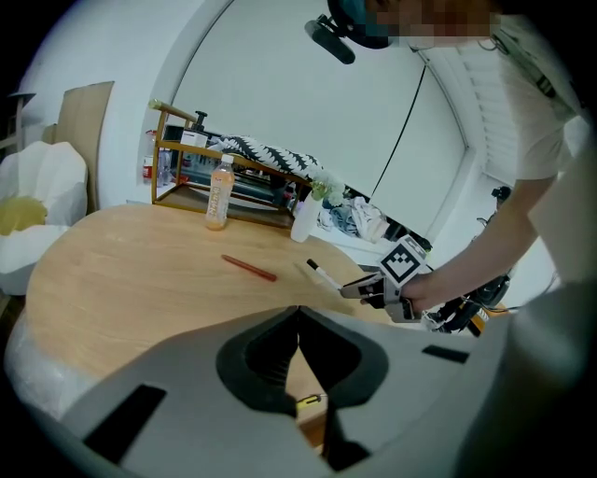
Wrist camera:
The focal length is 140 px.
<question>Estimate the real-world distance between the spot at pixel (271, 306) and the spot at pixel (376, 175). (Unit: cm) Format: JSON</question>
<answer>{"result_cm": 142.3}</answer>
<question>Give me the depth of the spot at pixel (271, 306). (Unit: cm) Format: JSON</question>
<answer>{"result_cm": 26.5}</answer>
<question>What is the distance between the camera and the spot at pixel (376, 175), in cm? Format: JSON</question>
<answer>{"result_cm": 118.2}</answer>
